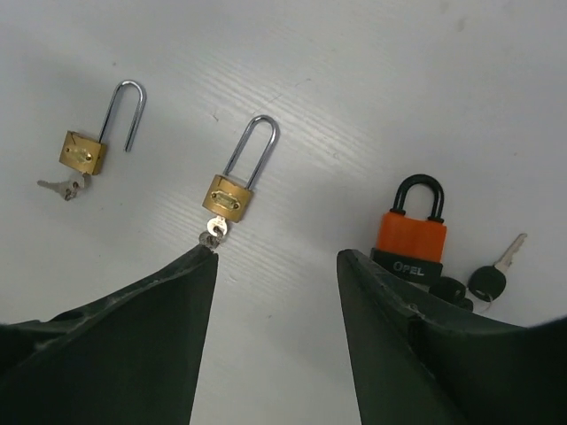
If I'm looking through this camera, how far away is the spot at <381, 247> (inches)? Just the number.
9.4

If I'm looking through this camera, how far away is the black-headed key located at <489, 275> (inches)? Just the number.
9.5

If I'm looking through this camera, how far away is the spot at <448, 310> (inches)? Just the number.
3.1

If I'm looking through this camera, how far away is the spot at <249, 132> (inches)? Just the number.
10.1

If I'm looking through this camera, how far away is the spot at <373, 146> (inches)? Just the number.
9.8

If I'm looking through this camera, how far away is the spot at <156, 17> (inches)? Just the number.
10.2

